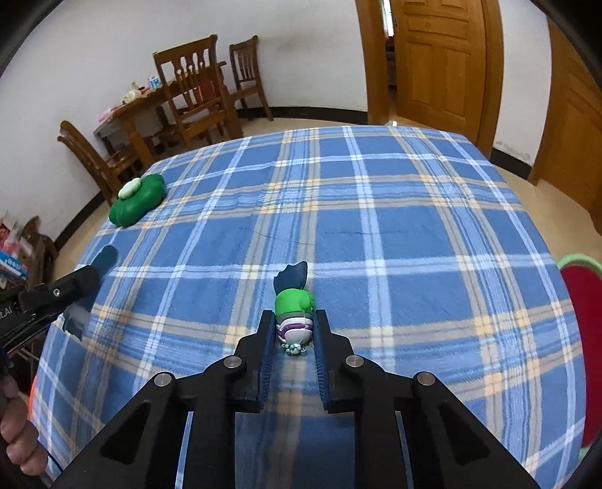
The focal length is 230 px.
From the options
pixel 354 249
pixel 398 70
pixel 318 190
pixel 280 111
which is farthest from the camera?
pixel 280 111

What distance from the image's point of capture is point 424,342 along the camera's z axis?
0.354 ft

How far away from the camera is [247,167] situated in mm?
264

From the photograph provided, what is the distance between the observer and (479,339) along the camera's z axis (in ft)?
0.32

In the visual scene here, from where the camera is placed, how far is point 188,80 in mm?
902

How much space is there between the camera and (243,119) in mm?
2208

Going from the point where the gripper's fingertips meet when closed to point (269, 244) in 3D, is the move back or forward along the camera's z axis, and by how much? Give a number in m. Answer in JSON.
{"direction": "forward", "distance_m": 0.046}

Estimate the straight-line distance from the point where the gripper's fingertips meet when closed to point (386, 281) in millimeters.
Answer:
60

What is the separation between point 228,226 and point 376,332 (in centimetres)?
14.7

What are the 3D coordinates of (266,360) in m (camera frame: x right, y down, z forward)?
(-0.012, 0.042, 0.088)

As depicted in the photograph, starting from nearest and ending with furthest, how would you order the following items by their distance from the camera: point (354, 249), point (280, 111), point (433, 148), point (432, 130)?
point (354, 249), point (433, 148), point (432, 130), point (280, 111)

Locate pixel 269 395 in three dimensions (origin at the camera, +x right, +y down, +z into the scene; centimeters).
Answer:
(-1.4, 7.3, 10.7)

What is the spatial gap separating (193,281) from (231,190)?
0.11 metres

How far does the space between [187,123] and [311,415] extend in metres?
1.49

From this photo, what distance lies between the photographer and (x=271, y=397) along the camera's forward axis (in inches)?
4.19

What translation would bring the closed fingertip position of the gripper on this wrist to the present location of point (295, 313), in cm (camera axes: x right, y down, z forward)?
(-0.2, -0.9, -1.5)

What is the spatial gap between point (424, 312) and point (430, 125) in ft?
6.71

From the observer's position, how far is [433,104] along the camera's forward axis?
1319mm

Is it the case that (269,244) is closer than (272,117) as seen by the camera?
Yes

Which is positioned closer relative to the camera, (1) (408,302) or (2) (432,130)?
(1) (408,302)

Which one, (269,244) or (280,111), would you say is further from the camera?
(280,111)

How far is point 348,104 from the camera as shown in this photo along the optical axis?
1.54 meters

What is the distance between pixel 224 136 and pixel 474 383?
93.37 inches

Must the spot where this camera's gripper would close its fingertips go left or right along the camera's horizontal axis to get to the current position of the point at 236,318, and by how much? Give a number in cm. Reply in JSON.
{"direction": "left", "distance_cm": 3.9}

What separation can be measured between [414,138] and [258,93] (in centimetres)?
207.1

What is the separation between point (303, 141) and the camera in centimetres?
28.4

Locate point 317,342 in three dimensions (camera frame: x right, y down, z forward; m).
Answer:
(0.009, 0.037, 0.097)
